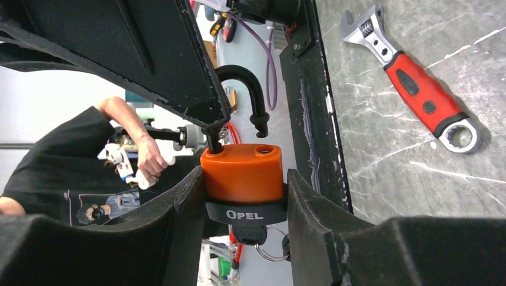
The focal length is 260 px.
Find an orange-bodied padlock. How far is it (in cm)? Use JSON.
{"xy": [243, 170], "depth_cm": 12.7}
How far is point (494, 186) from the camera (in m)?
0.227
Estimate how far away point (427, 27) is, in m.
0.283
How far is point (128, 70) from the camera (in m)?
0.101
